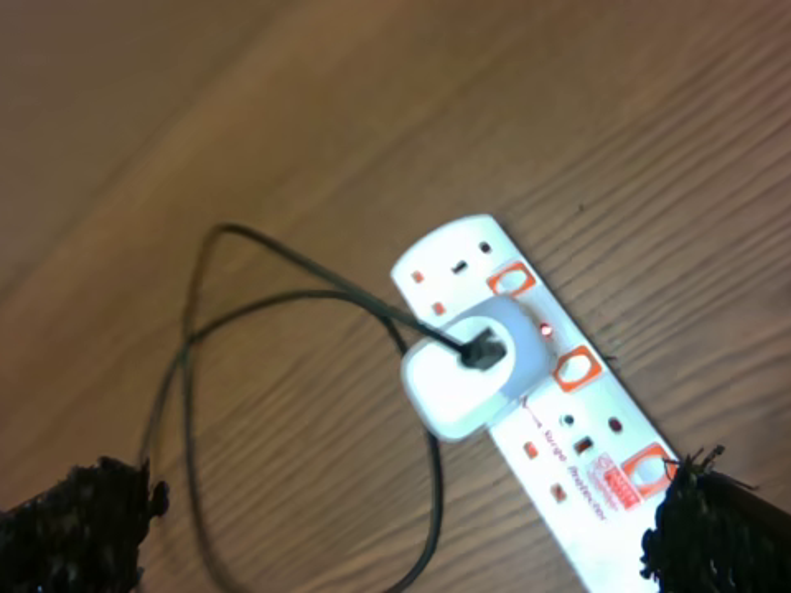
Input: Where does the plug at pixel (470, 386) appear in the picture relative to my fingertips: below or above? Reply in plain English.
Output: In the picture, the plug at pixel (470, 386) is above the fingertips.
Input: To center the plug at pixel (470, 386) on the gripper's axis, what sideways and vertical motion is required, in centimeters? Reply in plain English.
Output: To line the gripper up with the plug at pixel (470, 386) in its own frame, it should move 2.7 cm to the right and 6.5 cm down.
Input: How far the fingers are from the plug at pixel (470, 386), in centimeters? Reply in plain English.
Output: The Euclidean distance from the gripper fingertips to the plug at pixel (470, 386) is 14.7 cm.
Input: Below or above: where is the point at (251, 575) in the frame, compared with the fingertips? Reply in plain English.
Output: The point at (251, 575) appears below the fingertips in the frame.
